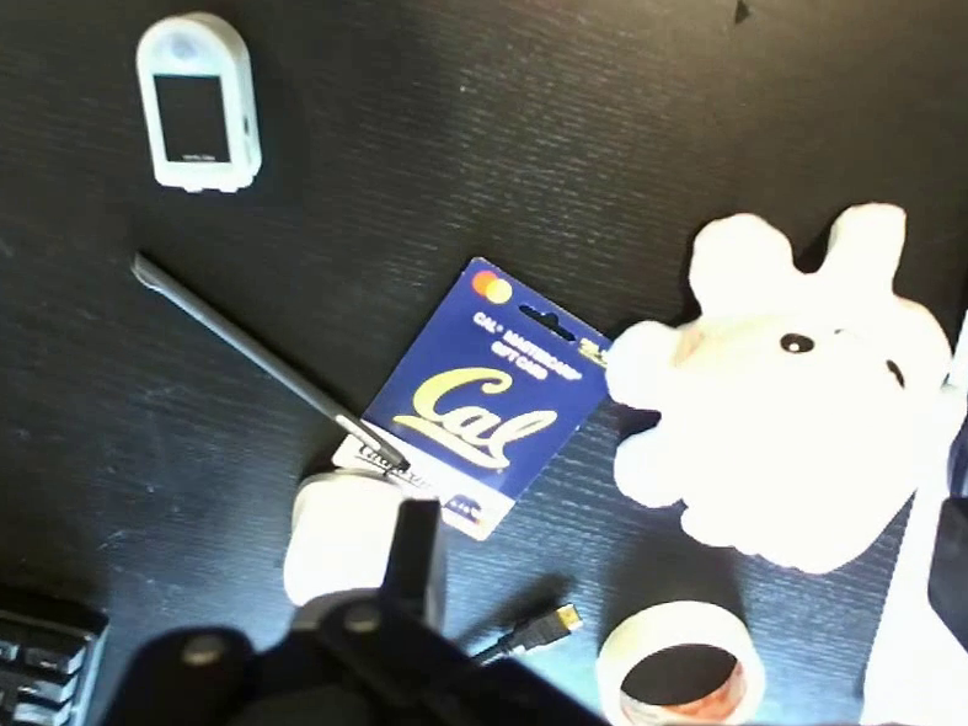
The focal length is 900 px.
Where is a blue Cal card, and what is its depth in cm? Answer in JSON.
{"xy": [495, 389], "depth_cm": 43.7}
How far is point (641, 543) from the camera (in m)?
0.50
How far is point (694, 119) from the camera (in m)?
0.38
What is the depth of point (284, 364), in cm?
42.3
